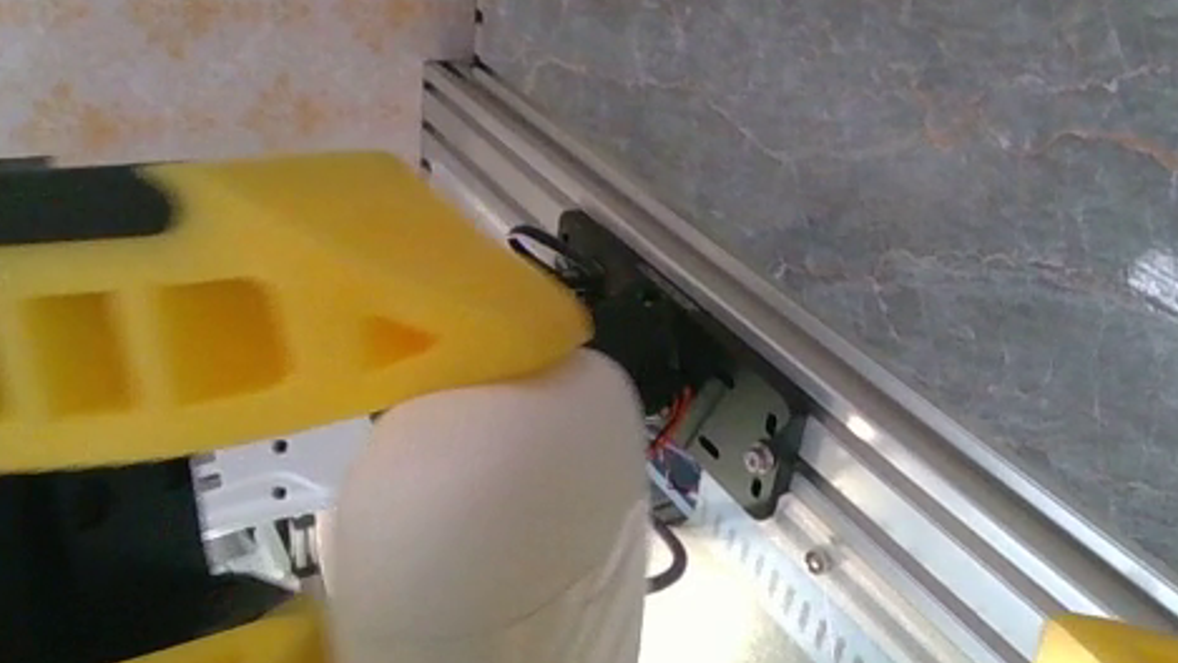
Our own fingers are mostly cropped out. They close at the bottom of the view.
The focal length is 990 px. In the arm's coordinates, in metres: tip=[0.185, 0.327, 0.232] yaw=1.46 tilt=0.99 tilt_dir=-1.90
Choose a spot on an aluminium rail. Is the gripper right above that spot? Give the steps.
Aluminium rail: at (877, 450)
Where the gripper would land: (689, 659)
Offset right in the picture ≈ -0.183 m, after correcting for the viewing angle (in raw pixels, the point is right of the landing spot)
Offset up in the picture ≈ -0.103 m, after correcting for the viewing angle (in raw pixels, the point is above the landing spot)
Picture right, in the arm's axes = (cos(yaw), sin(yaw)) = (cos(1.46), sin(1.46)) = (0.111, 0.994)
Picture up, in the arm's axes = (-sin(yaw), cos(yaw)) = (-0.994, 0.111)
Move = offset right · picture right + offset up · picture up = -0.183 · (0.111, 0.994) + (-0.103) · (-0.994, 0.111) = (0.082, -0.193) m
New position = tip + move = (0.185, 0.327) + (0.082, -0.193) = (0.267, 0.134) m
Distance to move = √(0.082² + (-0.193)²) = 0.210 m
Lined up (within 0.02 m)? 0.210 ≥ 0.02, so no
